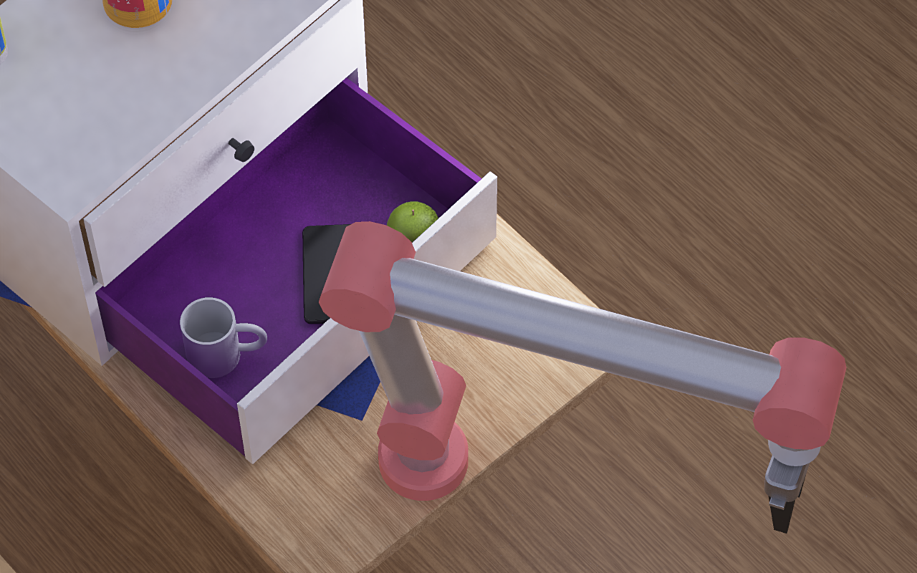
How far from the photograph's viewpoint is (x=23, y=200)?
3079mm

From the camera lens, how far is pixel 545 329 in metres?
2.840

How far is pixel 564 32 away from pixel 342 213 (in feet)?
3.460

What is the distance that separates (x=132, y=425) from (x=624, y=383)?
2.438ft

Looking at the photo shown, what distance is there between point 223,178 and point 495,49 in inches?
46.66

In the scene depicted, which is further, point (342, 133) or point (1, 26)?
point (342, 133)

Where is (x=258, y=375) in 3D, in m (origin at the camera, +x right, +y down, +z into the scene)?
(-0.247, 0.111, 3.268)

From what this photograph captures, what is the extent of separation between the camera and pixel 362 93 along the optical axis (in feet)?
11.018

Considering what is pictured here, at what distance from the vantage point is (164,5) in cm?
315.2

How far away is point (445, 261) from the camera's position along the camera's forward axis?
3291mm

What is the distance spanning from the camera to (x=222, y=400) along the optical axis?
3128mm

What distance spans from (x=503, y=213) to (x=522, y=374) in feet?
2.943

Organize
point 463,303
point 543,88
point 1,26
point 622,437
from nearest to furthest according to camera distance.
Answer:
point 463,303 → point 1,26 → point 622,437 → point 543,88

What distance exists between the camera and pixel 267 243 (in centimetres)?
337.0

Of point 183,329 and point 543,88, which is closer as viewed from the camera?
point 183,329

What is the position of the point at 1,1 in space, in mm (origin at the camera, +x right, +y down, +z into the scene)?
(-760, -474, 4383)

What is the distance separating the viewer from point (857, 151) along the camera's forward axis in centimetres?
421.6
